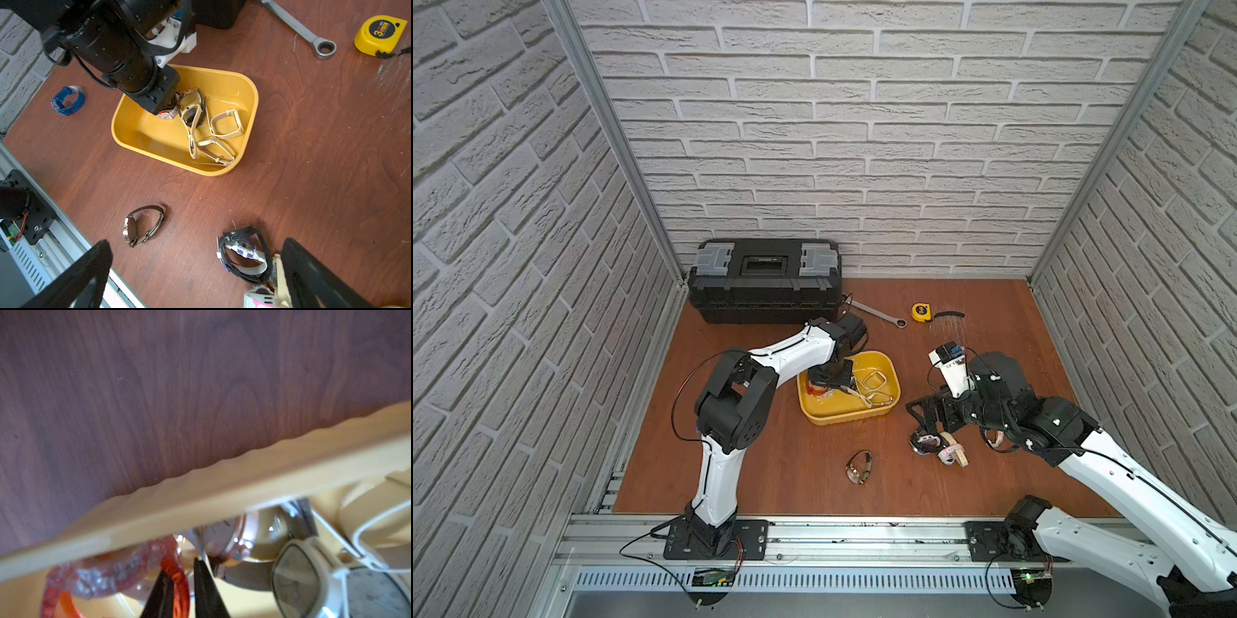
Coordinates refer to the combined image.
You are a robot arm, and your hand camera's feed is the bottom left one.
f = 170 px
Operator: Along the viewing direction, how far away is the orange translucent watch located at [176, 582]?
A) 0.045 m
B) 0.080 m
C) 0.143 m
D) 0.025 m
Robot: B) 0.080 m
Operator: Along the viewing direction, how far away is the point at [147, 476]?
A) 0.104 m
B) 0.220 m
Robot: A) 0.104 m
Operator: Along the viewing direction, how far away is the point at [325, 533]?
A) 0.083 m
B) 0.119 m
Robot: B) 0.119 m
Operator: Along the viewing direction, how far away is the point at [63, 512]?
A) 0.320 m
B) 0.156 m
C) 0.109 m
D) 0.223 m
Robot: C) 0.109 m
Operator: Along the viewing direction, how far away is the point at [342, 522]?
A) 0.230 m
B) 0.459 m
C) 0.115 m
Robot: C) 0.115 m
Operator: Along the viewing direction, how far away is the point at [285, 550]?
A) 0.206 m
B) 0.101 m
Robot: B) 0.101 m
